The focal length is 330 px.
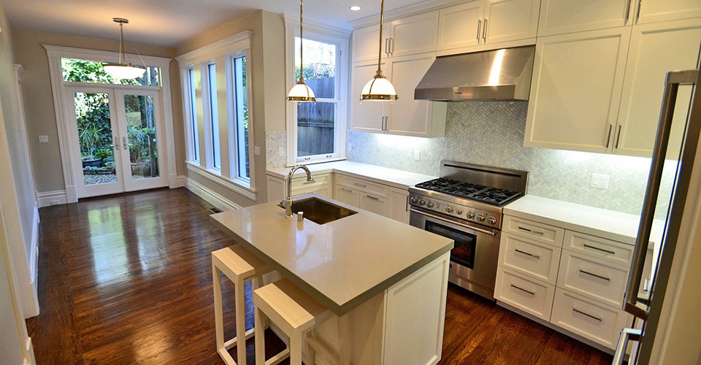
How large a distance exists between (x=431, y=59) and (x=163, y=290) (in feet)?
11.1

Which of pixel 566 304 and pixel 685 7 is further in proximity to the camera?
pixel 566 304

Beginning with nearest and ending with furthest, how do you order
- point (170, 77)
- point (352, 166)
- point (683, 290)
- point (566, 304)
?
point (683, 290) < point (566, 304) < point (352, 166) < point (170, 77)

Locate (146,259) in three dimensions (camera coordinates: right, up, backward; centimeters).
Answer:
(-224, -85, -362)

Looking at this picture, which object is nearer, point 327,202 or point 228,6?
point 327,202

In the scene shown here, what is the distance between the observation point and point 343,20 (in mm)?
4027

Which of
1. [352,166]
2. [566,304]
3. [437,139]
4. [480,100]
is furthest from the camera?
[352,166]

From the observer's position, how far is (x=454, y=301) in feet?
9.67

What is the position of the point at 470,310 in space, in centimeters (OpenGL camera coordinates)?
(103, -110, -282)

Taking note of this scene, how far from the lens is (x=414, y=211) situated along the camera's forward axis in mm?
3277

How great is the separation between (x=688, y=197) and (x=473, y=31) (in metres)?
2.67

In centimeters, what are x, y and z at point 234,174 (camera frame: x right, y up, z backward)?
(-178, 13, -504)

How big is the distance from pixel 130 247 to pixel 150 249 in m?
0.28

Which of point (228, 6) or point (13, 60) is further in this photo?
point (13, 60)

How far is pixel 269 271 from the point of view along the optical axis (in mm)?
2086

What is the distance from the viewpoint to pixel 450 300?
298 cm

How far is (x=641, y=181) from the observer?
2.46 m

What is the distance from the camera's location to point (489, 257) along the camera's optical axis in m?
2.79

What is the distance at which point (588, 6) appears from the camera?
2.32 metres

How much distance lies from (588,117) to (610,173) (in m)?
0.54

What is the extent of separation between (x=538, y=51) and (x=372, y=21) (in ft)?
6.25

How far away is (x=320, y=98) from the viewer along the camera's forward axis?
14.6 feet

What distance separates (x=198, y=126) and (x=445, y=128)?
4.31m
